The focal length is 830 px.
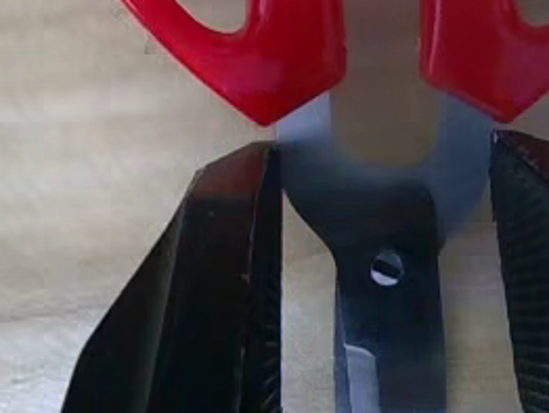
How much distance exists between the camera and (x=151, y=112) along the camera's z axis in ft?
0.419

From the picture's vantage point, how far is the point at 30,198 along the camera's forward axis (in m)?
0.132

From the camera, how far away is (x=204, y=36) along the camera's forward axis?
0.102 metres

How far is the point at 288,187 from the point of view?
0.101 meters

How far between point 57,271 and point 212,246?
0.062m

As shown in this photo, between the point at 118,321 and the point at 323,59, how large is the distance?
0.039 metres

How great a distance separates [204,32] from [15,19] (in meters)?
0.043

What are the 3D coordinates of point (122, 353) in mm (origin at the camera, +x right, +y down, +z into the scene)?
(-13, 12, 72)

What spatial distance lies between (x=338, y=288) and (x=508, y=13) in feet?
0.128

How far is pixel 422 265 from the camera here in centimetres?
10.2

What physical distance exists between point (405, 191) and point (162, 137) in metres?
0.044

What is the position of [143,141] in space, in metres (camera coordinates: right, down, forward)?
(-0.020, -0.010, 0.128)

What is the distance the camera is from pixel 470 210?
102 mm

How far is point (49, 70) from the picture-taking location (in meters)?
0.130

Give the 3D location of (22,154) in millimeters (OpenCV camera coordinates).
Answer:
(-40, -8, 131)

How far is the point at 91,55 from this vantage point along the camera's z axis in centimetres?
12.9

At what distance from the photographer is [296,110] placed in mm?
100
